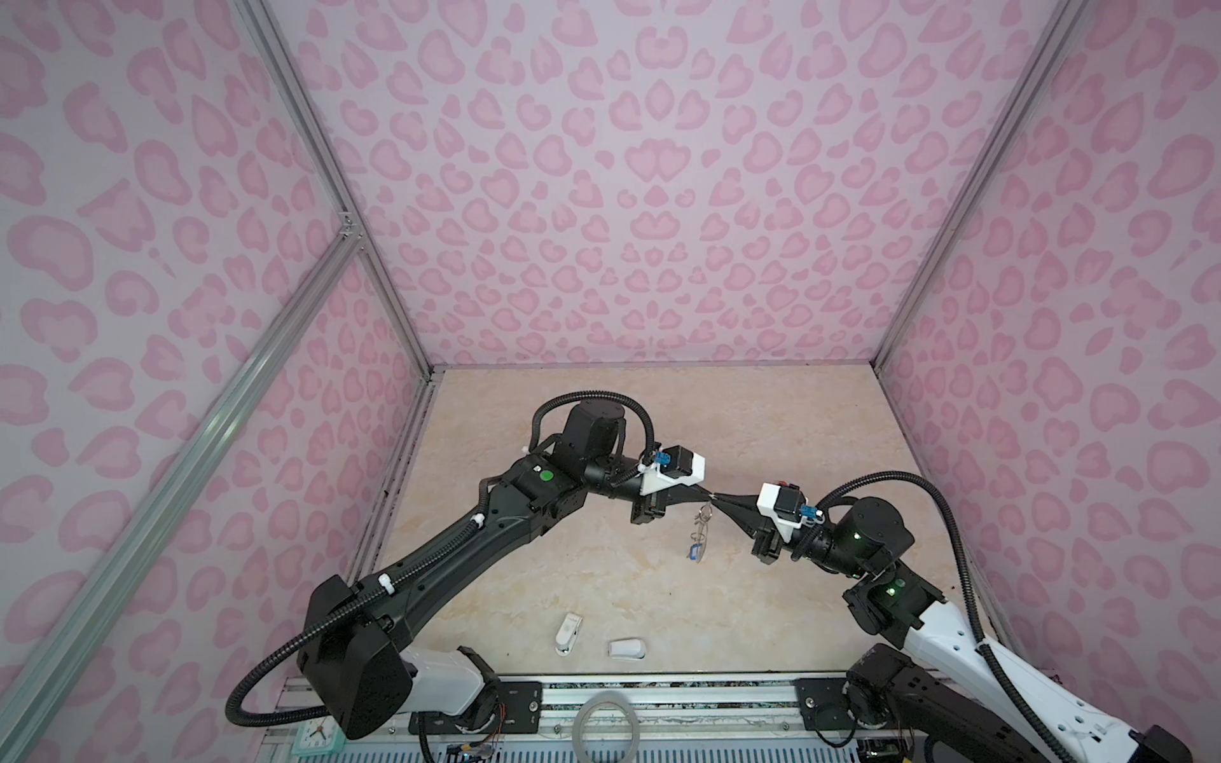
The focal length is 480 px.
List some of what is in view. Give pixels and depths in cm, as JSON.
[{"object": "white rounded plastic piece", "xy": [625, 648], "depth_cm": 78.6}, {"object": "white clip device", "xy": [566, 636], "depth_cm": 78.4}, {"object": "aluminium base rail", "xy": [685, 717], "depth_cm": 74.4}]
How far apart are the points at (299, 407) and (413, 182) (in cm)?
46.2
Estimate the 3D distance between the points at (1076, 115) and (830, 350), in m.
0.61
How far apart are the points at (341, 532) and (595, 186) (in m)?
0.84
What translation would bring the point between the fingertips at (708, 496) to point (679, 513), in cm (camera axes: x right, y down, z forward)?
-3.8, 2.7, 1.9
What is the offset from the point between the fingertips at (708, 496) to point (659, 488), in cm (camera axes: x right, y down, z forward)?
-7.3, -2.4, -7.2
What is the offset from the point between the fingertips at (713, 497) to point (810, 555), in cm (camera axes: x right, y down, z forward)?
11.5, 6.4, -5.3
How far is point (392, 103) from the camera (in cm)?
80.0
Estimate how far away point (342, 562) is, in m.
0.93
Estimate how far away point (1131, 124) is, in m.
0.64
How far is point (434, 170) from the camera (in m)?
0.88
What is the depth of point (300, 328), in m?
0.77
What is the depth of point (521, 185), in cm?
91.0
